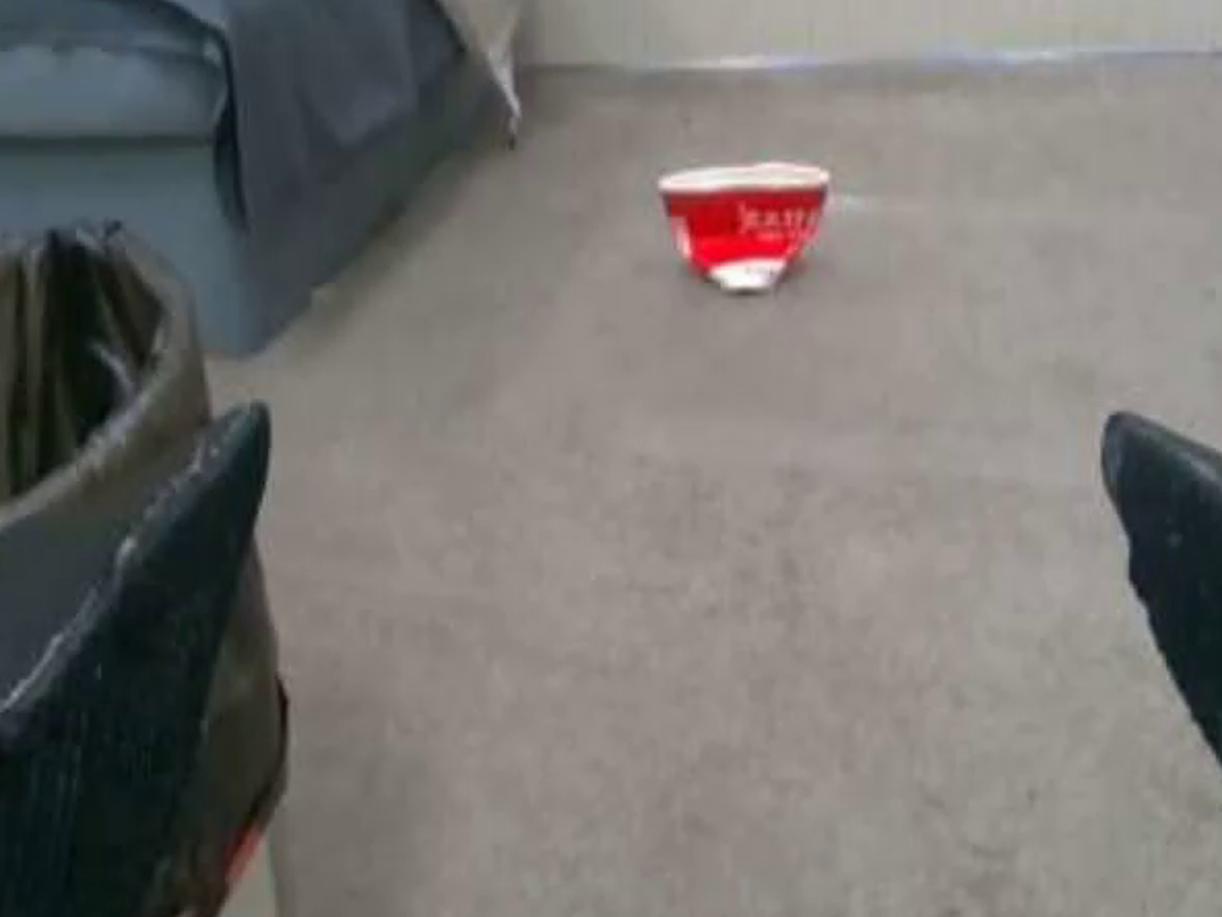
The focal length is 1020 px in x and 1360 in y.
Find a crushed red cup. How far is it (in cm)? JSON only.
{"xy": [740, 222], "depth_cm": 96.1}
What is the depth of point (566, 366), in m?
0.90
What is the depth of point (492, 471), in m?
0.79
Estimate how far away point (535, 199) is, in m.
1.18
